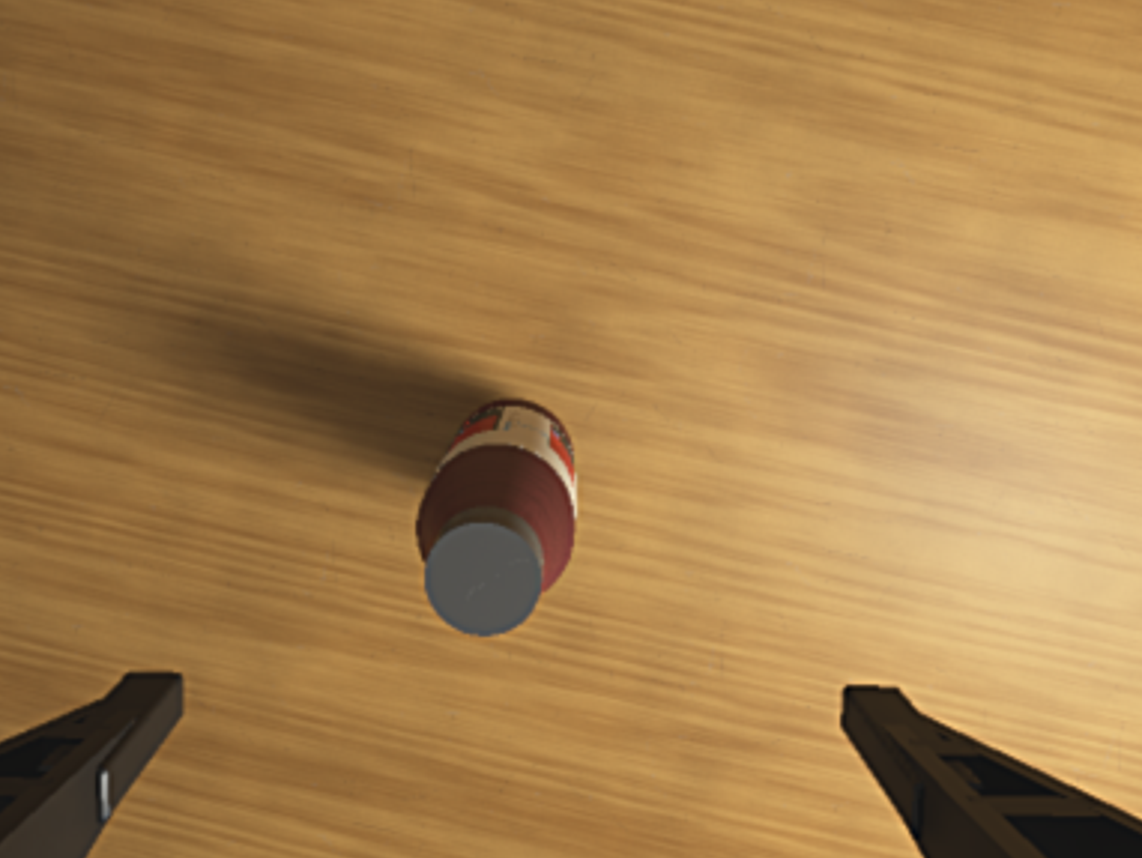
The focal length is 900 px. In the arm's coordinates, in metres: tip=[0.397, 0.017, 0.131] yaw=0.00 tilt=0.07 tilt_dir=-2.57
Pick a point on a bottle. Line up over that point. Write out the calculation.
Bottle: pixel (497, 518)
Where the gripper would land: (540, 477)
Offset right in the picture: about -0.010 m
Offset up in the picture: about -0.003 m
Picture right, in the arm's axes = (cos(yaw), sin(yaw)) = (cos(0.00), sin(0.00)) = (1.000, 0.000)
Picture up, in the arm's axes = (-sin(yaw), cos(yaw)) = (0.000, 1.000)
Move = offset right * picture right + offset up * picture up = -0.010 * (1.000, 0.000) + (-0.003) * (0.000, 1.000) = (-0.010, -0.003) m
New position = tip + move = (0.397, 0.017) + (-0.010, -0.003) = (0.387, 0.014) m
Length of the move = sqrt((-0.010)^2 + (-0.003)^2) = 0.010 m
Lined up before moving (within 0.02 m)? 0.010 < 0.02, so yes
